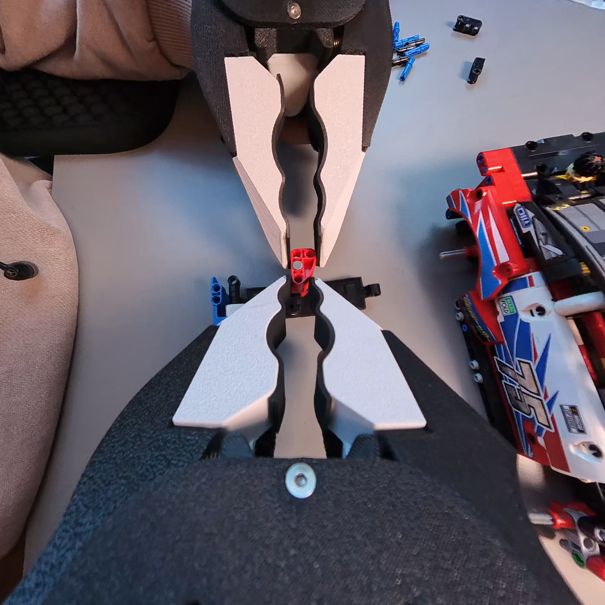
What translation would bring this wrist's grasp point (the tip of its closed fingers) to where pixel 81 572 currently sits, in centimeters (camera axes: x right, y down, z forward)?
(-3.4, 5.6, -11.4)

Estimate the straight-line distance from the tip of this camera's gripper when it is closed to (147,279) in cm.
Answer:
13.1

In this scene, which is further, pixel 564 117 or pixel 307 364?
pixel 564 117

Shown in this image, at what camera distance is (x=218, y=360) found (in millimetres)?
81

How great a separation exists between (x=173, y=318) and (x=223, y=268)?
0.174 feet

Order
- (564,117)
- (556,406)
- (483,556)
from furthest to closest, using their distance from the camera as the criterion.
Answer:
(564,117), (556,406), (483,556)

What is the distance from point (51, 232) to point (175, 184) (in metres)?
0.10

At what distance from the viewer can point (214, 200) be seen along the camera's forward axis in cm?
21.4

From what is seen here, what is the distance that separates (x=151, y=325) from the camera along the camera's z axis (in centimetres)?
19.0

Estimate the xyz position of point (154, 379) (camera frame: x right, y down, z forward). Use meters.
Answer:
(-0.043, 0.022, 0.074)

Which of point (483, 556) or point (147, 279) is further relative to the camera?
point (147, 279)

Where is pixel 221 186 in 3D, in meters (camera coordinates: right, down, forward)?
(-0.069, -0.099, 0.217)

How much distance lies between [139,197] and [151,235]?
4.1 cm

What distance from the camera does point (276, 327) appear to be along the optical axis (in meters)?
0.10

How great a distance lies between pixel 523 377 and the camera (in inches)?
5.39

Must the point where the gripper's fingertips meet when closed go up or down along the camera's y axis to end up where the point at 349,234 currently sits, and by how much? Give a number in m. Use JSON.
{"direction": "up", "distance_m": 0.038}

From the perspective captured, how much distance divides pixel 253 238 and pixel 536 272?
17.9 centimetres

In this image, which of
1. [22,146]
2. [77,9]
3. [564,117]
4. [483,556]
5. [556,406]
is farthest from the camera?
[22,146]

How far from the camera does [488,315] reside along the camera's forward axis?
0.15 m

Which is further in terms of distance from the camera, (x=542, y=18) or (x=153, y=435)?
(x=542, y=18)

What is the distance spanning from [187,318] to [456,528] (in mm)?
186

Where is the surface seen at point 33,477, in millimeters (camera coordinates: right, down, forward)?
(-170, 111, 161)

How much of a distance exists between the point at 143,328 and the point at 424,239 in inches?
8.75

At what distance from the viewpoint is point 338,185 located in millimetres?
135

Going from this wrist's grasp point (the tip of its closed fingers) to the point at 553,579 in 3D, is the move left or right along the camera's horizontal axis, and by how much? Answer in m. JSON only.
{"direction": "right", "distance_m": 0.041}

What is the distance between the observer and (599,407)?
0.374ft

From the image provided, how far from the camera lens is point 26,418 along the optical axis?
0.16 m
